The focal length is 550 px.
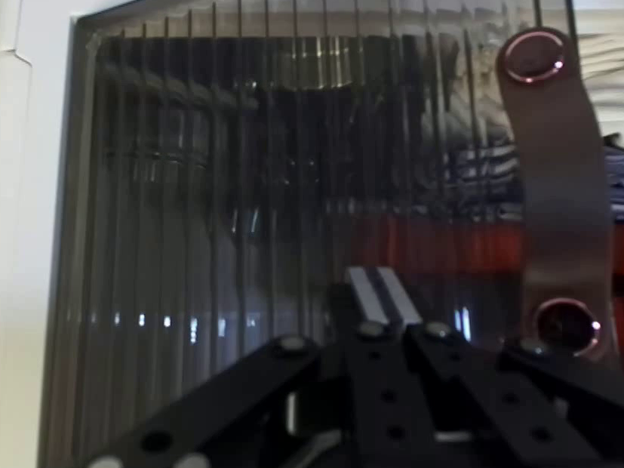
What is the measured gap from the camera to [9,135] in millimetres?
243

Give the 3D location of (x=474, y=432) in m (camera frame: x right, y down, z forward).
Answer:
(0.030, 0.036, 0.103)

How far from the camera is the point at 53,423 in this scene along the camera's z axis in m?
0.22

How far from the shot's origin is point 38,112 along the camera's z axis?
24.6cm

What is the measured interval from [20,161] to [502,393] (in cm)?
22.4

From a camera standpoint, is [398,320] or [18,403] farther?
[18,403]

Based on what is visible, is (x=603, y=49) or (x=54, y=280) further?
(x=603, y=49)

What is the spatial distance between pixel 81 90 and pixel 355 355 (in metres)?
0.20

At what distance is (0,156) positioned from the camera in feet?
0.79

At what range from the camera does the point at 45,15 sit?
25.4 centimetres

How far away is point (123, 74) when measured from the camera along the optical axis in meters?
0.26

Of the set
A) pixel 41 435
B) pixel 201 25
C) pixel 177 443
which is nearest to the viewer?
pixel 177 443

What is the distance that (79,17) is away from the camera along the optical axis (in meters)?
0.26

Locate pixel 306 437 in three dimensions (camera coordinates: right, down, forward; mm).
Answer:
(-1, 45, 122)

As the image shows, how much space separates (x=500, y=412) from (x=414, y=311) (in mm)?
49

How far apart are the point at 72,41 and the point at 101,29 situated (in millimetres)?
15

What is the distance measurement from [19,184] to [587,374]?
22.8cm

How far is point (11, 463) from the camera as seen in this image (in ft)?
0.69

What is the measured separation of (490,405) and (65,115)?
22.3 cm

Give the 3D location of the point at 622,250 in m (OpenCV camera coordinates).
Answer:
(0.174, 0.010, 0.326)

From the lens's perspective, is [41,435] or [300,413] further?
[41,435]

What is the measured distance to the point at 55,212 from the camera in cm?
23.6

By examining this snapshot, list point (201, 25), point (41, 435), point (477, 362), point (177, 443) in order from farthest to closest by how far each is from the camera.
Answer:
1. point (201, 25)
2. point (41, 435)
3. point (477, 362)
4. point (177, 443)
